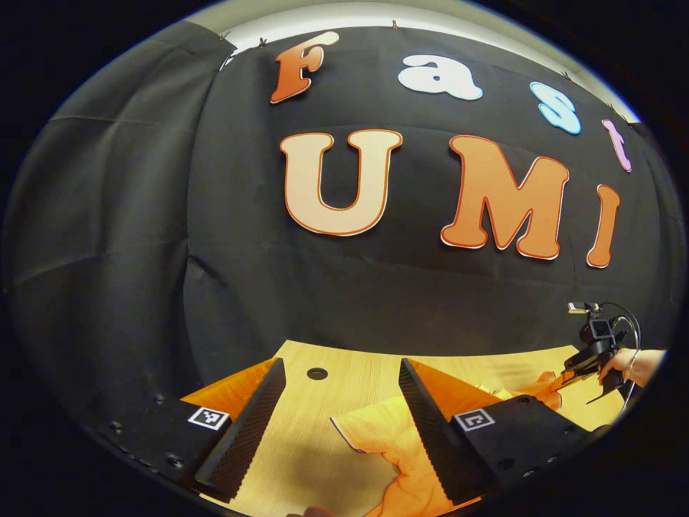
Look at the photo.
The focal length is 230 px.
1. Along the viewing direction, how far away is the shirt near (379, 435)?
31.3 cm
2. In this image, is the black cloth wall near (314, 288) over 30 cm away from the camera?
Yep
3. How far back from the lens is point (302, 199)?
61.1 cm
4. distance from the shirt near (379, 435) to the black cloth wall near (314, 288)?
47.4 cm
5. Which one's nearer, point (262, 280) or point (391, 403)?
Point (391, 403)
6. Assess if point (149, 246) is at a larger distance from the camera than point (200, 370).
Nope
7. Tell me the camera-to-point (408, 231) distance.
55.5 cm
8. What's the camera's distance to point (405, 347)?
62.6 cm
